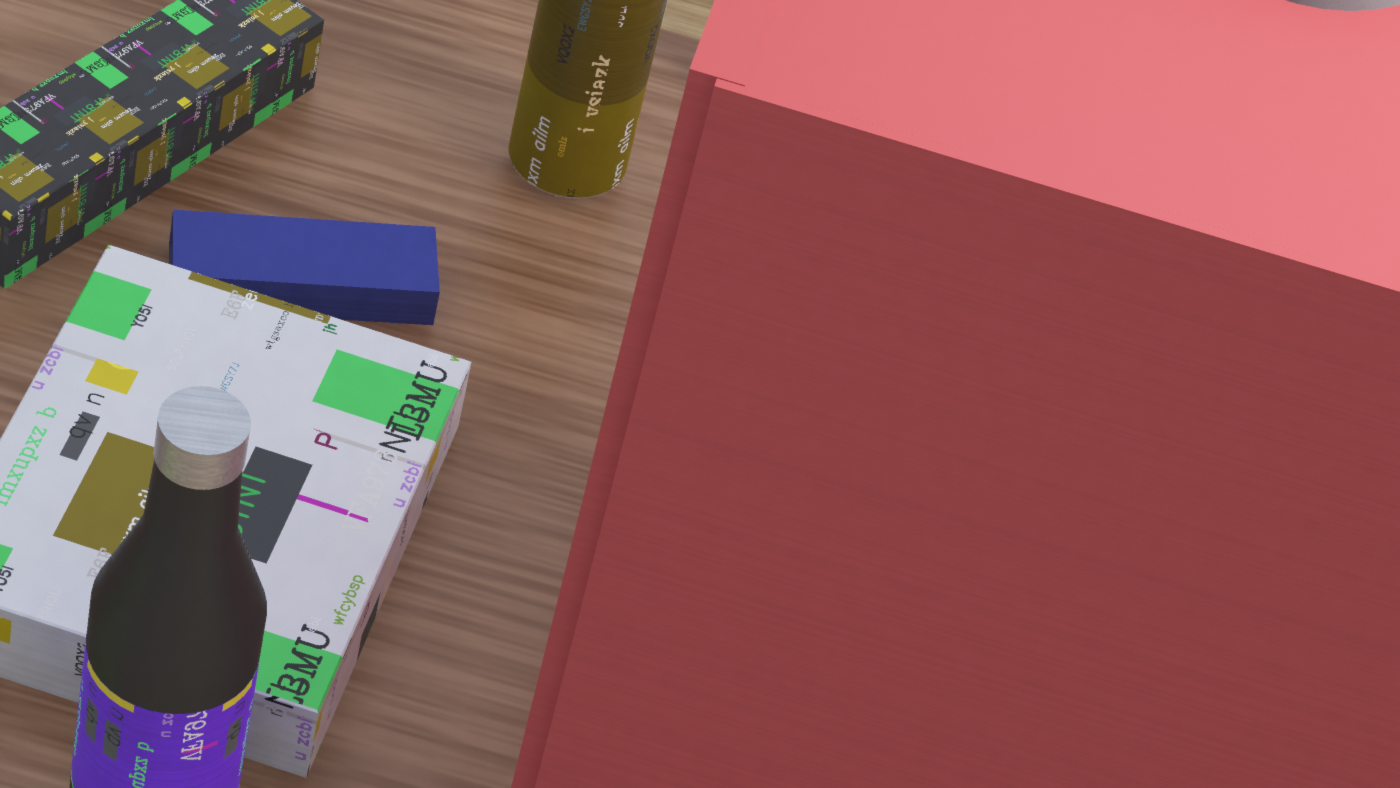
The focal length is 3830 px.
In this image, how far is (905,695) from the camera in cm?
126.0

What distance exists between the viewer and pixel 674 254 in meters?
1.147

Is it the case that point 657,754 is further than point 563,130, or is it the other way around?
point 563,130

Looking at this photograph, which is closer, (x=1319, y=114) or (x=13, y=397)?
(x=1319, y=114)

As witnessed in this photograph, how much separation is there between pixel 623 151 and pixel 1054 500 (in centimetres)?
52.4

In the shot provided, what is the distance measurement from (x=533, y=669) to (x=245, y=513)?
0.128 metres

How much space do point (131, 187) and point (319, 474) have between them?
0.197 m

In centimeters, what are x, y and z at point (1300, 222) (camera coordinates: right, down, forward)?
(17.3, -4.9, 110.5)

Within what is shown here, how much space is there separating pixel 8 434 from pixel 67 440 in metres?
0.022

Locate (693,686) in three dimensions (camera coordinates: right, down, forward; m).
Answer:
(-0.002, 0.098, 1.281)

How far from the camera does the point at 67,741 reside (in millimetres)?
1428

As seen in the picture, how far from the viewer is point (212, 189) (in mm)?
1640

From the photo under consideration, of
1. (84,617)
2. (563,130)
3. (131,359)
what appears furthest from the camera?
(563,130)

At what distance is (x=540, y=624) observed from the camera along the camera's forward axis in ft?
4.952

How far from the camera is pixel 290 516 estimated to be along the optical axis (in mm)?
1469

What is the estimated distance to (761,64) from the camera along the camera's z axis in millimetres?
1108

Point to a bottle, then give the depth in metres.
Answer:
(176, 617), 1.275 metres

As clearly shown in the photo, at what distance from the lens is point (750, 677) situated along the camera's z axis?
1.271 meters

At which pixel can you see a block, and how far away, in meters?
[316, 262], 1.594 meters
